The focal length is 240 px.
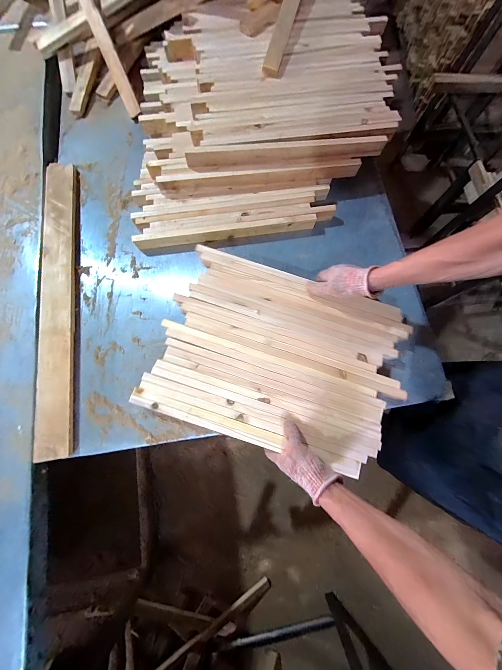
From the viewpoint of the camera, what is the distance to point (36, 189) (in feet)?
2.124

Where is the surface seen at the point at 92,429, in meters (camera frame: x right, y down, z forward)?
(-0.341, 0.204, 0.522)

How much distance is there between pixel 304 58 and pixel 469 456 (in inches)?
40.62

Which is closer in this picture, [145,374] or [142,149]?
[145,374]

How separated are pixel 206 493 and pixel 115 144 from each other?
1.359 m

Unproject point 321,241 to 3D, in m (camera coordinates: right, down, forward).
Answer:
(0.191, -0.252, 0.655)

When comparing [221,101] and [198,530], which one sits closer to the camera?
[221,101]

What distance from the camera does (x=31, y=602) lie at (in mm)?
458

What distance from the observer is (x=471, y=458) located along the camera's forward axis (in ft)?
1.577

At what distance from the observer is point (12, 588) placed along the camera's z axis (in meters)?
0.450

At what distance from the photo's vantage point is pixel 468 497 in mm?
453

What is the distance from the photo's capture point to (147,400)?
0.507 metres

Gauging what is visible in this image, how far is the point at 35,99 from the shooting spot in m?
0.699

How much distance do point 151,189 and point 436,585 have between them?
0.895m

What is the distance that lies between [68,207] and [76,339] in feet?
1.167

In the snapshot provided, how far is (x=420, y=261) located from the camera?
1.321 ft

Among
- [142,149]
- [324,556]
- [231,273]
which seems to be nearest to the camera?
[231,273]

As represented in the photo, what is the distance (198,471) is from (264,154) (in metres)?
1.234

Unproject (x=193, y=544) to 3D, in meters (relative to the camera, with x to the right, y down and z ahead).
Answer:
(-0.243, 0.893, 1.032)

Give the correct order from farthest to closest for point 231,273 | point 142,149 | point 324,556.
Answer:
point 324,556 > point 142,149 > point 231,273

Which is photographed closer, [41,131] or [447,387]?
[447,387]

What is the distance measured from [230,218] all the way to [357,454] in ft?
2.022

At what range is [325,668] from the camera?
95.6cm
